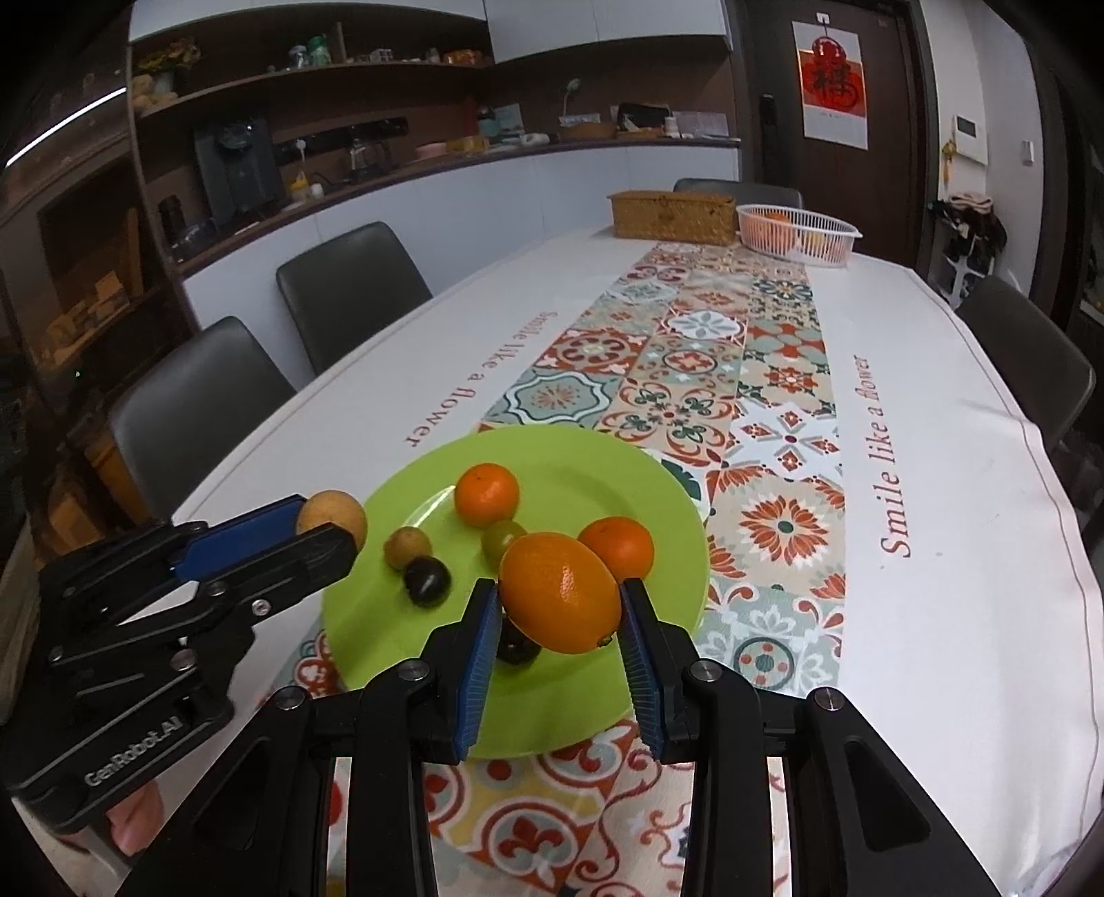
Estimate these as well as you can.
<question>Ignoring the half of the frame that the tan round fruit at (331, 506) is missing from, which half remains to look at, right or left?</question>
<answer>Left.</answer>
<question>Which way would a fan aimed from the tan round fruit at (331, 506) at the orange at (557, 590) push the air, right or left as seen by the camera?</question>
<answer>Right.</answer>
